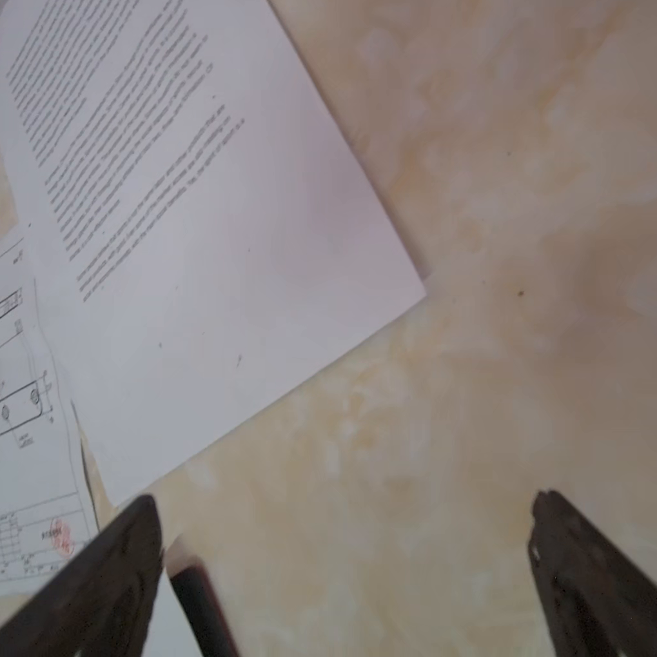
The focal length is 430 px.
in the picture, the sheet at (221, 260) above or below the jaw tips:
Above.
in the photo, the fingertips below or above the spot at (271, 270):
Below.
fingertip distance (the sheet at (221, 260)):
12.5 cm.
